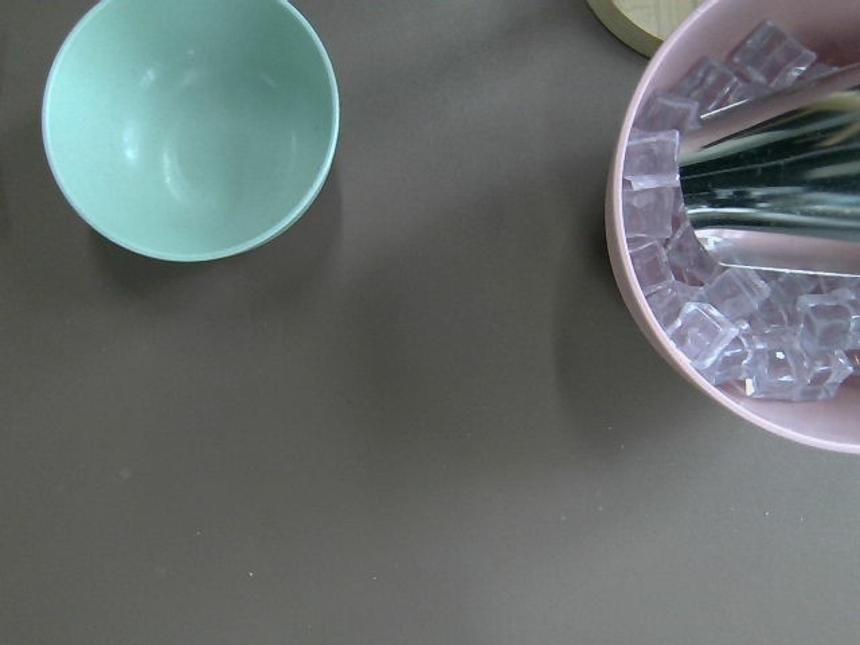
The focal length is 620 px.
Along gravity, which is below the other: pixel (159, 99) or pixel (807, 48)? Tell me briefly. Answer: It's pixel (159, 99).
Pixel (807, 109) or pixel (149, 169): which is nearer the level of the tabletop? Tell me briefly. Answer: It's pixel (149, 169).
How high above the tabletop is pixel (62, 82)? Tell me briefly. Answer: Its height is 5.6 cm.
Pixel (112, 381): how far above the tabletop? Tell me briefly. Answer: It's 0.0 cm up.
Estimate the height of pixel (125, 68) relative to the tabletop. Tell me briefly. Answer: It's 3.6 cm up.
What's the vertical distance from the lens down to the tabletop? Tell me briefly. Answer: The camera is at 33.3 cm.
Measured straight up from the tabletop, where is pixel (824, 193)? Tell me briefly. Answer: Its height is 9.8 cm.
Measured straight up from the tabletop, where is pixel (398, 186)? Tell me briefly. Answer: It's 0.0 cm up.
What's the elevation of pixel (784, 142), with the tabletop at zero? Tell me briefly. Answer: It's 9.1 cm up.
